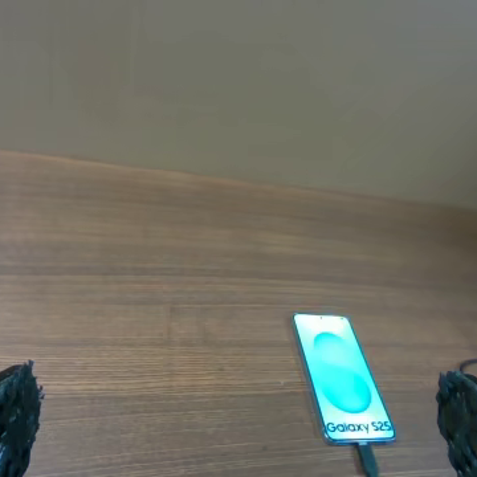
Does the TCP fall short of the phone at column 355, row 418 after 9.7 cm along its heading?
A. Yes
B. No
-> A
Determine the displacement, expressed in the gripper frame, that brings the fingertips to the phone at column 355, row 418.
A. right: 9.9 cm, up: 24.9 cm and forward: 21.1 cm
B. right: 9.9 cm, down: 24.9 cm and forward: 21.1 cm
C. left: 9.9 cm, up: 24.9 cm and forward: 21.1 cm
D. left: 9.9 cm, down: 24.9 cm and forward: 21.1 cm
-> B
